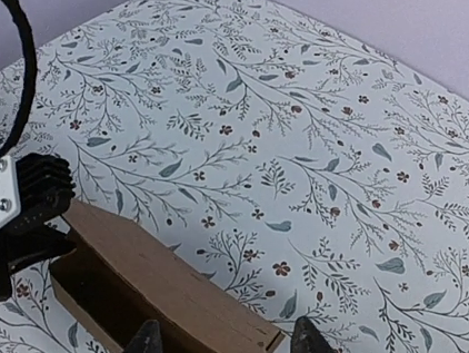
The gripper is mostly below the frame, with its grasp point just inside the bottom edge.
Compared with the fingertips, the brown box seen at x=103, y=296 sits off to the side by 10 cm left.
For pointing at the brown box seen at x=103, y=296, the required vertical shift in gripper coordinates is down.
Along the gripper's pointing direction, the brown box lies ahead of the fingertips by 16 cm.
